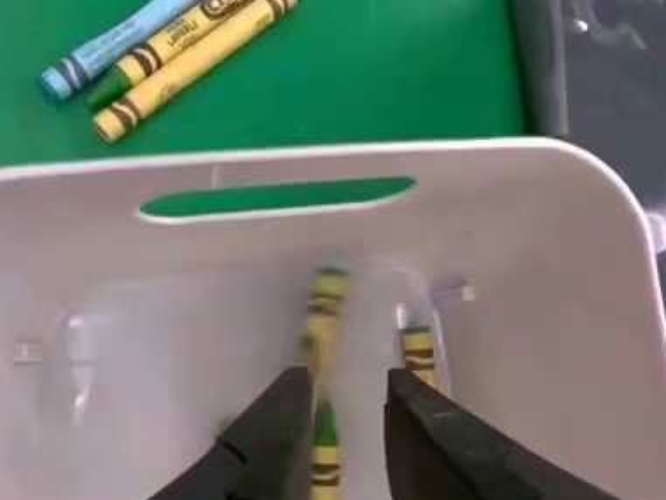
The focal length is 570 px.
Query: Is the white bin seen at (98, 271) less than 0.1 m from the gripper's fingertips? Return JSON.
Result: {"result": true}
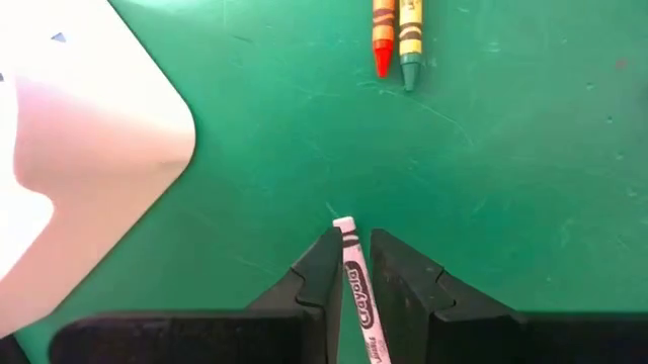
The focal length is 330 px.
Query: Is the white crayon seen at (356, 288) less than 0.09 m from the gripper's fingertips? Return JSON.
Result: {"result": true}
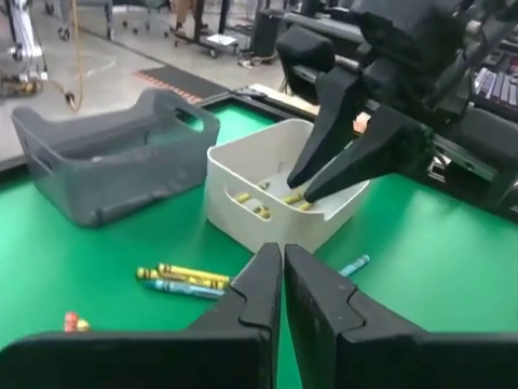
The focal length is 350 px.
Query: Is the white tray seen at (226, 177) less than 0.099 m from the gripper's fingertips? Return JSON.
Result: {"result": false}
